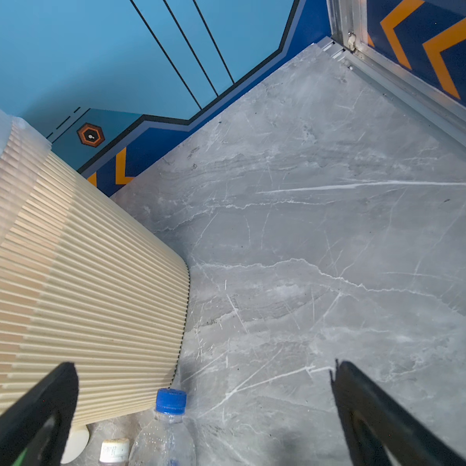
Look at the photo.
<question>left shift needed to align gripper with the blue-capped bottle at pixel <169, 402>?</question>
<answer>Yes.</answer>
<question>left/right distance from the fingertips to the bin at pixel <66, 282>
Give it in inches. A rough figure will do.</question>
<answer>Left 4 inches.</answer>
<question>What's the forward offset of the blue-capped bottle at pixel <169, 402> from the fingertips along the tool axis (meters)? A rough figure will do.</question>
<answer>0.10 meters.</answer>
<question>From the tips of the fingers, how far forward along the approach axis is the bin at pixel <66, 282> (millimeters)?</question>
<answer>101 millimeters.</answer>
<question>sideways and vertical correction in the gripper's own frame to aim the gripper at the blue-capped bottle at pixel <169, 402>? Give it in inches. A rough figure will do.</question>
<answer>Left 1 inch, down 7 inches.</answer>
